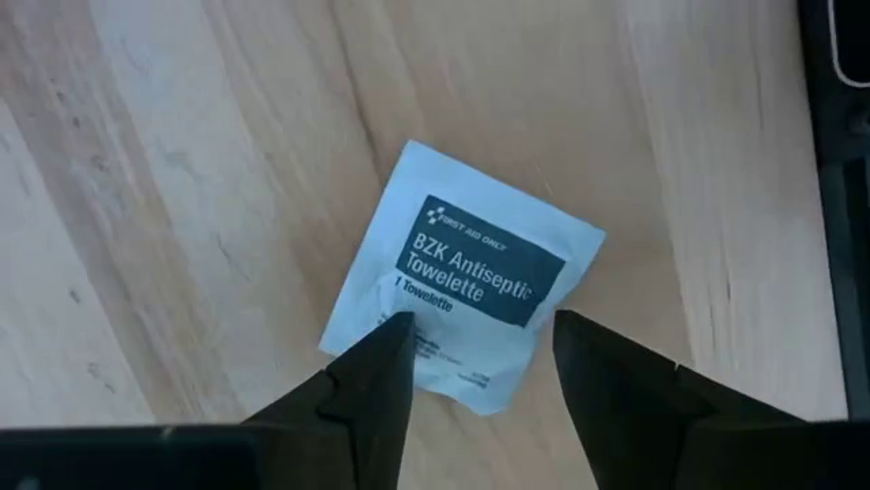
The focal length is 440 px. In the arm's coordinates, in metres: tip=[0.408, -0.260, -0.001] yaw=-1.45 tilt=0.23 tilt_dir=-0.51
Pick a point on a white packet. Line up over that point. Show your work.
White packet: pixel (476, 256)
Where the gripper would land: (479, 326)
Error right in the picture ≈ -0.002 m
Error up in the picture ≈ 0.018 m
Picture right, in the arm's axes = (cos(yaw), sin(yaw)) = (cos(-1.45), sin(-1.45)) = (0.121, -0.993)
Picture up, in the arm's axes = (-sin(yaw), cos(yaw)) = (0.993, 0.121)
Move = error right × picture right + error up × picture up = -0.002 × (0.121, -0.993) + 0.018 × (0.993, 0.121) = (0.018, 0.004) m
Target = tip + move = (0.408, -0.260) + (0.018, 0.004) = (0.426, -0.256) m
Distance to move = √(0.018² + 0.004²) = 0.018 m
Lined up to begin with (within 0.02 m)? 0.018 < 0.02, so yes
